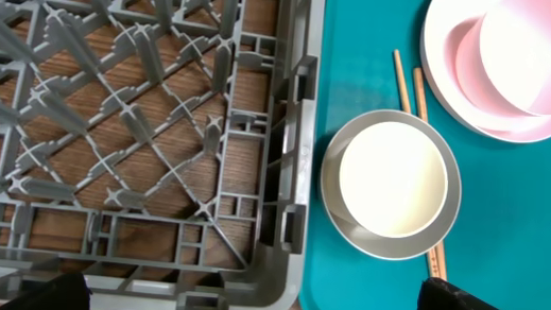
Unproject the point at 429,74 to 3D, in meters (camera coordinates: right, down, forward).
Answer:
(0.145, -0.076, 0.338)

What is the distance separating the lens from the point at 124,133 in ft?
0.938

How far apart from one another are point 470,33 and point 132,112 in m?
0.322

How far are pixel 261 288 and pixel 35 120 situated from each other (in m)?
0.226

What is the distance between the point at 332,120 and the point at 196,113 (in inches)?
4.92

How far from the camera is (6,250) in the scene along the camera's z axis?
24.2 cm

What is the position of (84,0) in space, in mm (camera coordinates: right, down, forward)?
(-167, -135, 295)

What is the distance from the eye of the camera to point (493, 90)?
32.5 centimetres

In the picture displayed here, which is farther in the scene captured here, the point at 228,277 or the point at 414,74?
the point at 414,74

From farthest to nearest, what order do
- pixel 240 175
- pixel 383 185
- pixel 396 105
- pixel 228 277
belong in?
pixel 396 105 → pixel 240 175 → pixel 228 277 → pixel 383 185

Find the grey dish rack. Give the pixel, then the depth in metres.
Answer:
[233,285], 0.234 metres

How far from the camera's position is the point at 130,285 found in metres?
0.204

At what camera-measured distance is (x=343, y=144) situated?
272 millimetres

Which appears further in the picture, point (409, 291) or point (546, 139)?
point (546, 139)

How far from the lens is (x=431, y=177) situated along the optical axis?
23.9 centimetres

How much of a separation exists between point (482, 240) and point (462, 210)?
0.114ft

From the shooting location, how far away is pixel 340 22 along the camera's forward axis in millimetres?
346

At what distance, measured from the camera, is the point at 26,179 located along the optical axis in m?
0.185
